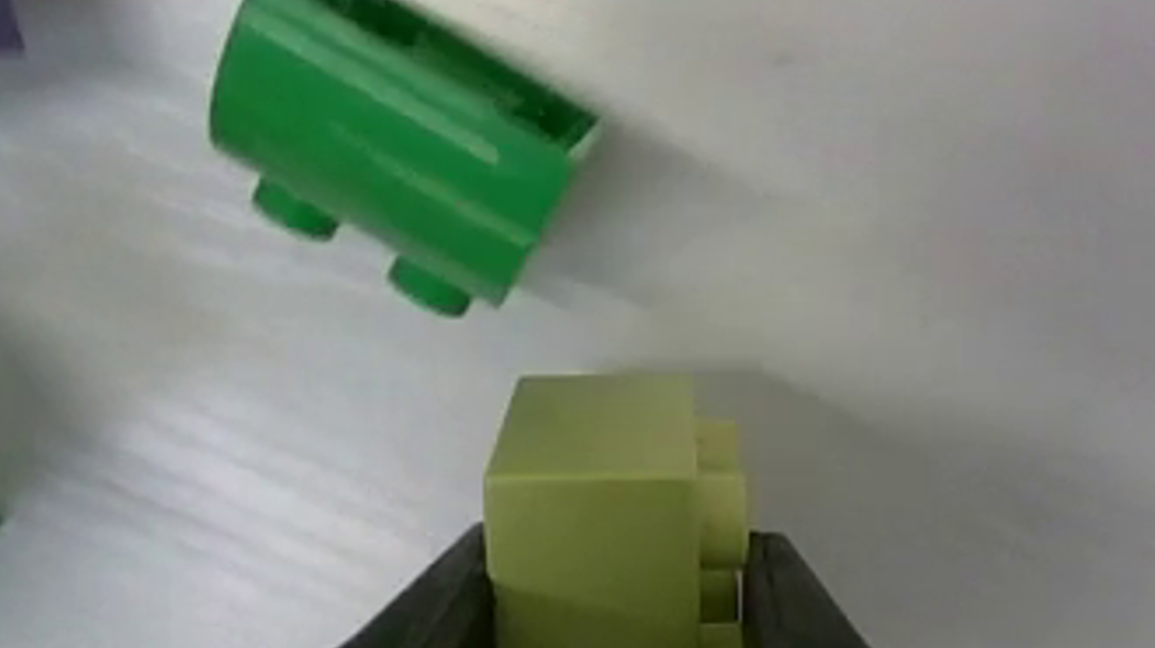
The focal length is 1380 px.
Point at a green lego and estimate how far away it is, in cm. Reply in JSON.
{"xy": [383, 124], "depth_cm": 11.9}
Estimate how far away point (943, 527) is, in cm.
17.6
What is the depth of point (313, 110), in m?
0.12
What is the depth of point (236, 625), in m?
0.18
